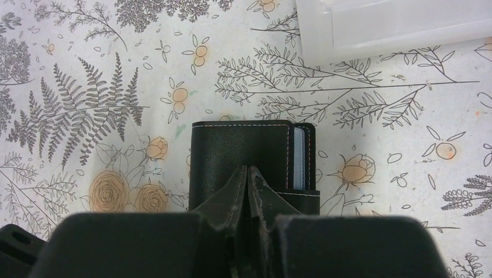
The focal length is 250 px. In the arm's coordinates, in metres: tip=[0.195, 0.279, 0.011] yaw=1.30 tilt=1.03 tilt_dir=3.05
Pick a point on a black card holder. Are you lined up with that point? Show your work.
Black card holder: at (231, 144)
Where the gripper would land if lowered vertically: (254, 172)
Gap right in the image: about -0.010 m
Gap up in the image: about 0.018 m
Image right, in the arm's axes = (cos(yaw), sin(yaw)) = (cos(1.30), sin(1.30)) = (0.267, 0.964)
Image up, in the arm's axes = (-sin(yaw), cos(yaw)) = (-0.964, 0.267)
Move = gap right * image right + gap up * image up = -0.010 * (0.267, 0.964) + 0.018 * (-0.964, 0.267) = (-0.020, -0.005) m
Target = tip + move = (0.195, 0.279) + (-0.020, -0.005) = (0.175, 0.274) m
Length of the move = sqrt((-0.020)^2 + (-0.005)^2) = 0.021 m
Lined up (within 0.02 m)? 0.021 >= 0.02, so no
